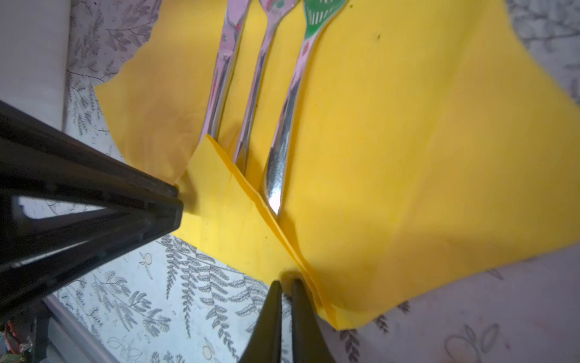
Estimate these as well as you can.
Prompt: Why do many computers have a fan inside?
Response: The fan moves air over hot parts to keep them from overheating.

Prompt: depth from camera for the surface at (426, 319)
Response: The surface at (426, 319) is at a depth of 75 mm.

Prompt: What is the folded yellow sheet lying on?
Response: It is lying on a pale surface with a leafy, plant-like pattern.

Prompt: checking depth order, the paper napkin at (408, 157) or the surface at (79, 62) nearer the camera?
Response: Between the paper napkin at (408, 157) and the surface at (79, 62), the one that comes first in depth is the paper napkin at (408, 157).

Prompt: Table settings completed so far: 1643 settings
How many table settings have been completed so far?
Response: 1643 settings

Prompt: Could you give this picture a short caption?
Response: Cutlery tucked into a folded yellow napkin, with dark gripper fingers close by.

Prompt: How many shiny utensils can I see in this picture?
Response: Three utensils

